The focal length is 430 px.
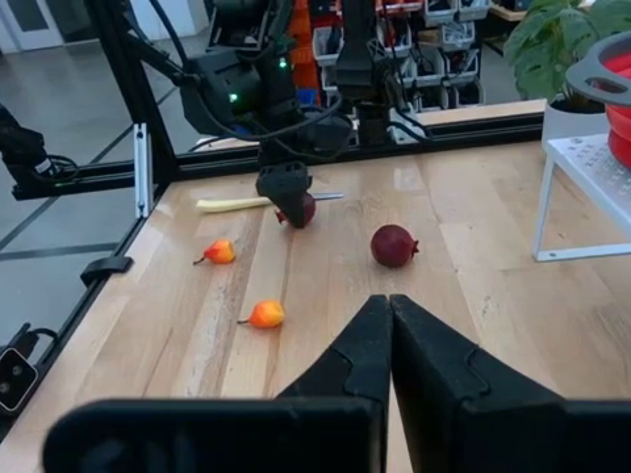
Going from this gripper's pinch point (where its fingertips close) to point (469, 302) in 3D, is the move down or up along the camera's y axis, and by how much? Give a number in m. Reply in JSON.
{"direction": "down", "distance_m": 0.048}

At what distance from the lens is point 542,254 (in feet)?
1.482

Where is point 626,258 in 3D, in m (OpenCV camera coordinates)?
(0.333, 0.023, 0.428)

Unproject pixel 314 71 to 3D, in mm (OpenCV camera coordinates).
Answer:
(1, -962, 2475)

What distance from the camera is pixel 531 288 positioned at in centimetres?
41.6

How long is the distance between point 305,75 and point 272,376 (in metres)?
2.382

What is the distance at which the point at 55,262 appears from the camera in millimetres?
2089

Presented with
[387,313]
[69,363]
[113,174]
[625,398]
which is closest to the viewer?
[387,313]

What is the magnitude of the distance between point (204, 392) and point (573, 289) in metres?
0.367

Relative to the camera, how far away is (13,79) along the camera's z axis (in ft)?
16.490

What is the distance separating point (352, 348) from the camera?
73 millimetres

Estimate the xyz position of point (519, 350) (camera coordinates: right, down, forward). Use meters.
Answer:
(0.180, 0.100, 0.361)

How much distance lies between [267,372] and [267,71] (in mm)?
298

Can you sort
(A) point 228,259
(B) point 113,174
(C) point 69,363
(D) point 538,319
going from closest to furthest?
(D) point 538,319 < (C) point 69,363 < (A) point 228,259 < (B) point 113,174

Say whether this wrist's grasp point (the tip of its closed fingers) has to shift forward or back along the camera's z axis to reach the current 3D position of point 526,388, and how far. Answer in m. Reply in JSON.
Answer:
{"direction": "back", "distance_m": 0.050}

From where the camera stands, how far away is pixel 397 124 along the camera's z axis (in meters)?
0.715

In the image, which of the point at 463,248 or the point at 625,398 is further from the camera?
the point at 463,248

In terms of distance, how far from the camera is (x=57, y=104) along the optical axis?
4026mm

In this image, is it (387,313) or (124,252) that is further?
(124,252)

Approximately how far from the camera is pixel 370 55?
60.1 cm

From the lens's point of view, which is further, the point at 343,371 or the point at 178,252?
the point at 178,252

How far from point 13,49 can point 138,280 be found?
21.243 ft

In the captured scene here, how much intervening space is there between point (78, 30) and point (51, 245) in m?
4.206

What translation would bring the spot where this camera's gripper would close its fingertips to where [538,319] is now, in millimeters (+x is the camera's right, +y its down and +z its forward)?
(192, 59, 275)

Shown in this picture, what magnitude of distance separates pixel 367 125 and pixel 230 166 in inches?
9.40

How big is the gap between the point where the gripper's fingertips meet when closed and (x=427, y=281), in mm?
358

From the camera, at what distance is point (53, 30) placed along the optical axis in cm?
519.8
